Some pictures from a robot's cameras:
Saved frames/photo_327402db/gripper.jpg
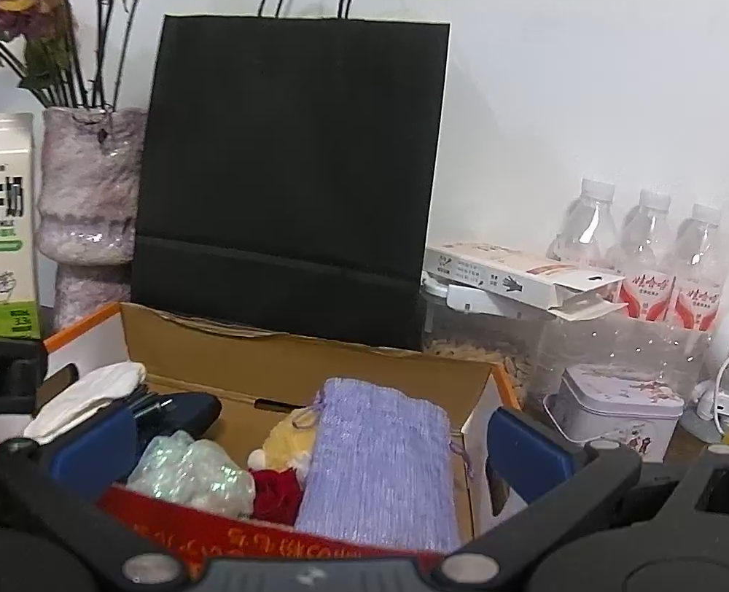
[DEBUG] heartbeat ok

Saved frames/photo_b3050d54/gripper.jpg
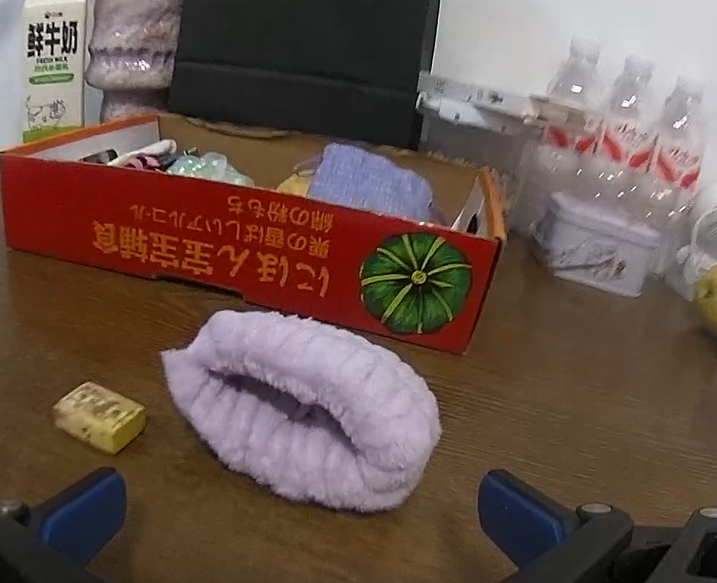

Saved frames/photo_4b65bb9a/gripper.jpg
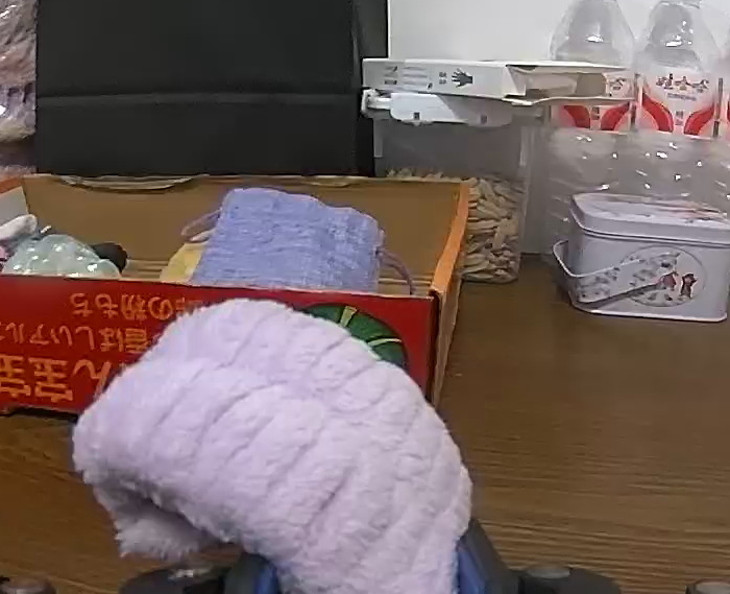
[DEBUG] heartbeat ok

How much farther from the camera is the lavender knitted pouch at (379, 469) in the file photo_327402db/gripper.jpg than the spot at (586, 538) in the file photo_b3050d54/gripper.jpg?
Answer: 21.4 cm
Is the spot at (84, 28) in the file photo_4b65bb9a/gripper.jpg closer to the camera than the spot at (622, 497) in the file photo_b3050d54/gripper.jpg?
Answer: no
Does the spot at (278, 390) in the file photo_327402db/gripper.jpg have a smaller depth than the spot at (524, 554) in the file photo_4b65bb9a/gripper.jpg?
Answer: no
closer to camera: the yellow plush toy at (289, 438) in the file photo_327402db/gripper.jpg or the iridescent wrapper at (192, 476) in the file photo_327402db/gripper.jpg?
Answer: the iridescent wrapper
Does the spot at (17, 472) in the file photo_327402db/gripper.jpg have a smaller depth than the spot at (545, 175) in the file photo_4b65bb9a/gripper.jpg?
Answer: yes
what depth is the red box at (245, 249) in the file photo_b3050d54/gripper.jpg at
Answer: 29.7 cm
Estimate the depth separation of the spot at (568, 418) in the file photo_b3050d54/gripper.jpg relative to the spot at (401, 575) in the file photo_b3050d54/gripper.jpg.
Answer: 10.3 cm
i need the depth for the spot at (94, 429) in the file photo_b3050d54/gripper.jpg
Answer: 18.1 cm
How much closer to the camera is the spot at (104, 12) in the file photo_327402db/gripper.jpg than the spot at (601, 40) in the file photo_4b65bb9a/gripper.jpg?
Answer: 13.5 cm
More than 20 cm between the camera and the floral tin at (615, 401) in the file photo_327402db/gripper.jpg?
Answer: yes
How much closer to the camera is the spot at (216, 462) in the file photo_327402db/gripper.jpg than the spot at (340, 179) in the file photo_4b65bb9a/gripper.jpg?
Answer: 24.2 cm
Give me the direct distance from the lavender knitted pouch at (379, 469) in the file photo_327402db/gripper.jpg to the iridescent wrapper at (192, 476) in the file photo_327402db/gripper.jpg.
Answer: 10.4 cm
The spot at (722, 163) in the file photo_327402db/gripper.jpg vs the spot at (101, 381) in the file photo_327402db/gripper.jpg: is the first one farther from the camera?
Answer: yes
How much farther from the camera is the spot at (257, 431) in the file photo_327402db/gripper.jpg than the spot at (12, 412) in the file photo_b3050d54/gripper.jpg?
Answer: 21.8 cm
